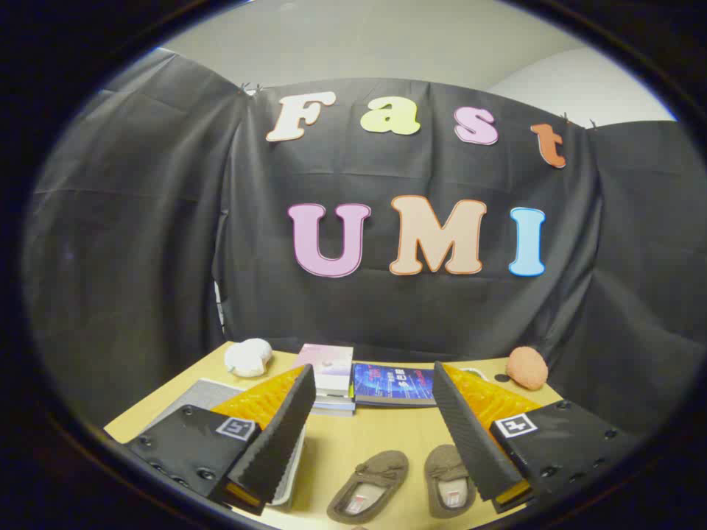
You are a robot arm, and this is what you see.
| camera depth of the spot at pixel 567,169 | 68.6 cm |
| the spot at pixel 529,377–the spot at pixel 468,285 distance | 45.0 cm |
| the spot at pixel 458,294–the spot at pixel 567,169 distance | 87.2 cm |
